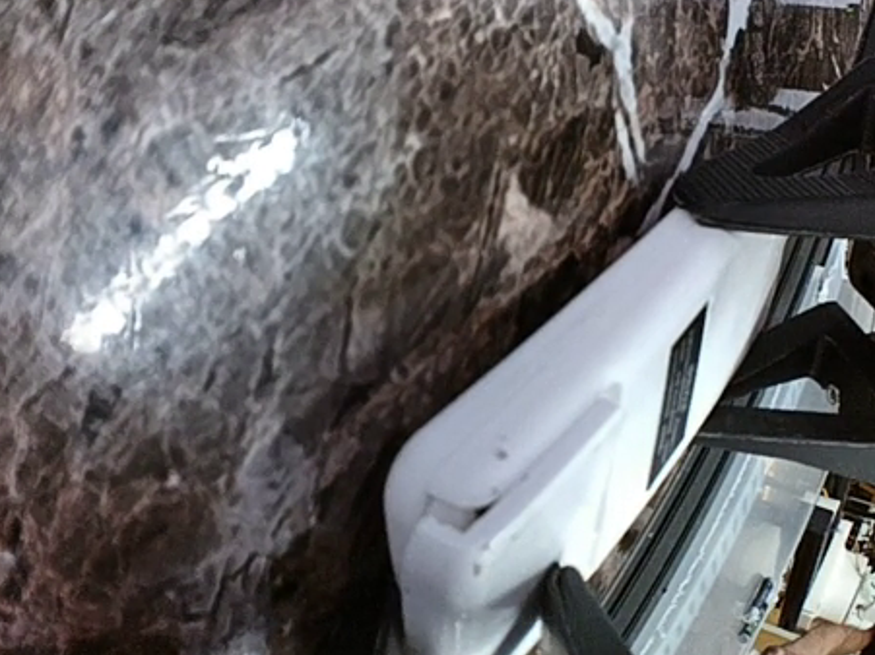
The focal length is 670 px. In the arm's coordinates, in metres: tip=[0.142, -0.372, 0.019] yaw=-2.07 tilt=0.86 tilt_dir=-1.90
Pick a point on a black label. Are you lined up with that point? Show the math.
Black label: pixel (683, 357)
Spot straight below the gripper: (474, 597)
Gap right in the image ≈ 0.044 m
Gap up in the image ≈ 0.028 m
Image right, in the arm's axes = (cos(yaw), sin(yaw)) = (cos(-2.07), sin(-2.07)) = (-0.479, -0.878)
Image up, in the arm's axes = (-sin(yaw), cos(yaw)) = (0.878, -0.479)
Move = gap right · image right + gap up · image up = 0.044 · (-0.479, -0.878) + 0.028 · (0.878, -0.479) = (0.004, -0.052) m
Target = tip + move = (0.142, -0.372) + (0.004, -0.052) = (0.146, -0.424) m
Distance to move = √(0.004² + (-0.052)²) = 0.052 m
Lined up (within 0.02 m)? 0.052 ≥ 0.02, so no
